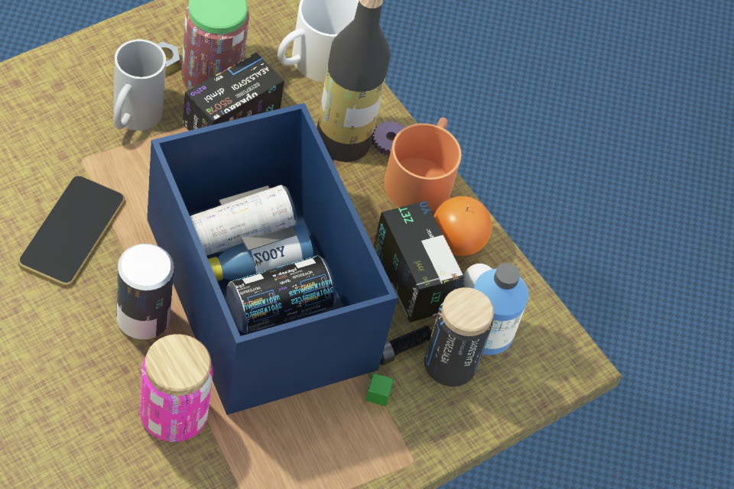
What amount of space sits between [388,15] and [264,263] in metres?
1.526

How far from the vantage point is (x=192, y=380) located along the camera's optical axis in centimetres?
206.9

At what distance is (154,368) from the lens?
207.1 cm

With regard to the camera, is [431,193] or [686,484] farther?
[686,484]

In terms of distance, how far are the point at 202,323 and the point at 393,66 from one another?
153.0cm

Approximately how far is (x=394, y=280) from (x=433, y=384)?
5.86 inches

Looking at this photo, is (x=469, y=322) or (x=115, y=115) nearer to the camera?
(x=469, y=322)

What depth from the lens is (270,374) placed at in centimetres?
214.7

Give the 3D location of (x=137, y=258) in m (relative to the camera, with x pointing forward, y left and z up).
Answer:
(2.155, 0.273, -0.017)

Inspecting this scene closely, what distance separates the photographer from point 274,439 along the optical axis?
85.89 inches

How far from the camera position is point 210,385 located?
2104 millimetres

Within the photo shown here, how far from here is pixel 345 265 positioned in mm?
2246

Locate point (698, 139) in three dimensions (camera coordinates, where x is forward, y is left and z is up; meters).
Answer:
(3.623, -0.661, 0.210)

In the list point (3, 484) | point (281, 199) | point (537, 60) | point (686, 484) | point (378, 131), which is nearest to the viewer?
point (3, 484)

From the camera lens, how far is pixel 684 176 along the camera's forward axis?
356.7 cm

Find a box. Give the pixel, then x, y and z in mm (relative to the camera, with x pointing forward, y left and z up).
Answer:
[417,259], at (2260, -62, -19)

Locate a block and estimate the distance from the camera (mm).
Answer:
[379,390], 2208 mm

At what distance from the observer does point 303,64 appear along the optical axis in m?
2.486

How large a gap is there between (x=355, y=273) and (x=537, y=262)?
1.237 meters
